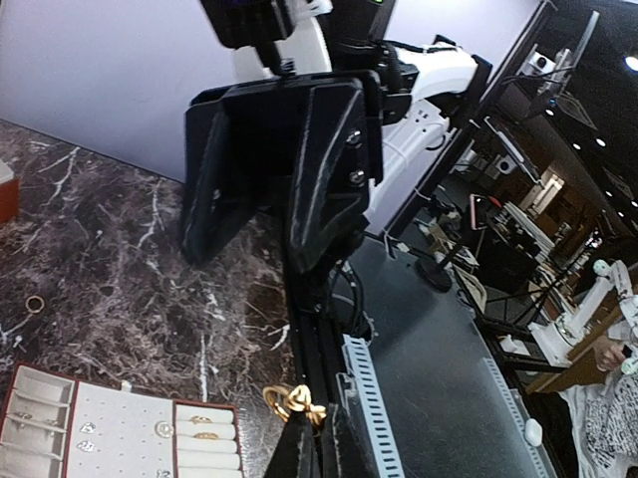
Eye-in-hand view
<question>Looking at this photo, is the spot at pixel column 398, row 406 farther from the camera than the spot at pixel column 280, row 263?
1: Yes
2: No</question>
<answer>2</answer>
<question>At what distance from the camera does the spot at pixel column 20, row 343 appear?
1: 9.3 inches
2: 14.0 inches</question>
<answer>1</answer>
<question>Tell me how far it is between the spot at pixel column 20, row 343 and the spot at pixel column 465, row 386.
1: 25.5 inches
2: 2.8 inches
3: 12.3 inches
4: 5.9 inches</question>
<answer>1</answer>
<question>Ranking the spot at pixel column 591, row 342 and the spot at pixel column 12, row 223 by distance from the camera, which comes out farther?
1: the spot at pixel column 12, row 223
2: the spot at pixel column 591, row 342</question>
<answer>2</answer>
<question>Where along the depth axis is the spot at pixel column 465, row 386, counting from the camera?
1: 20.9 inches
2: 12.3 inches
3: 7.3 inches
4: 35.4 inches</question>
<answer>1</answer>
